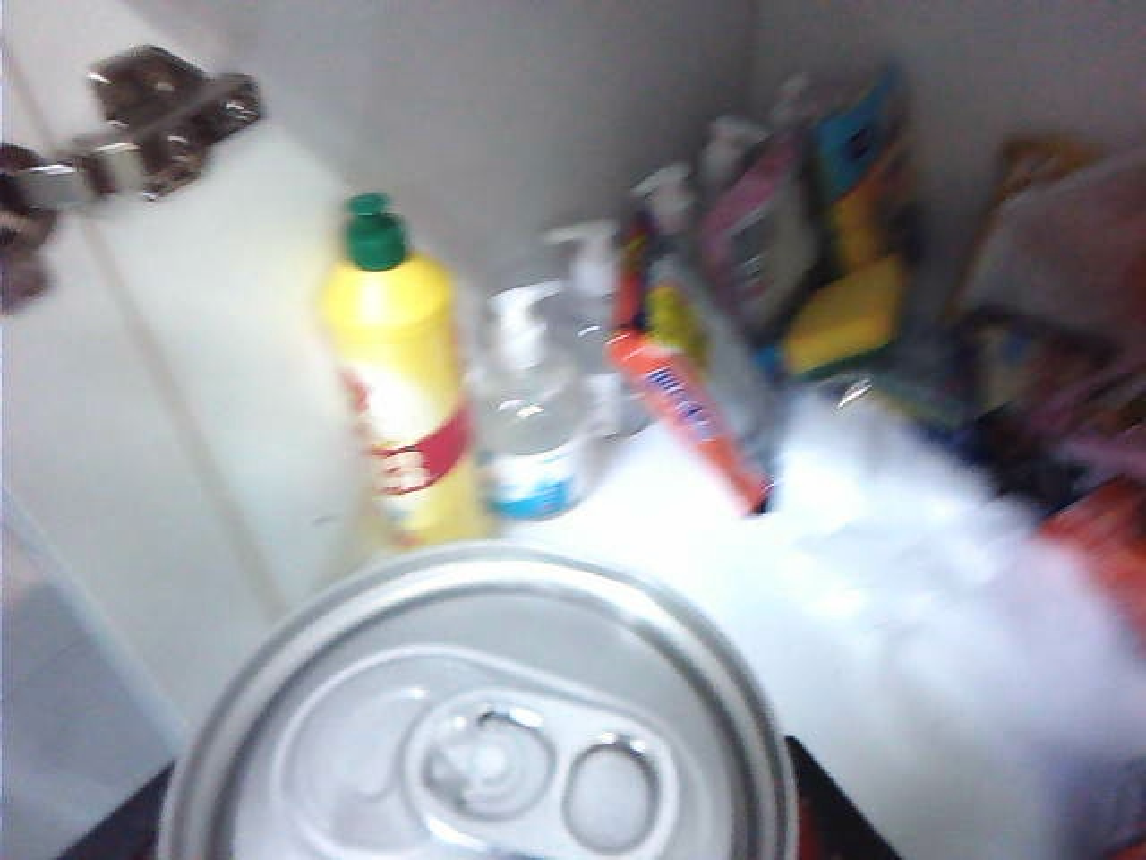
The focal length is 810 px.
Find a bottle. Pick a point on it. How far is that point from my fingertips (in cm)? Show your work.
Where the fingertips would meet: pixel (507, 744), depth ≈ 9.6 cm
Bottle: pixel (387, 296), depth ≈ 35.7 cm
Forward = object depth − fingertip depth = 35.7 − 9.6 = 26.1 cm
Right of the fingertips ≈ -7.7 cm
Down from the fingertips ≈ -9.4 cm
Total distance = √(forward² + right² + down²) = √(26.1² + (-7.7)² + (-9.4)²) = 28.8 cm
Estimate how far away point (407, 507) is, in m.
0.441
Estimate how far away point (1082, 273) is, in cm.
55.7
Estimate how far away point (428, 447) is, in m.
0.412
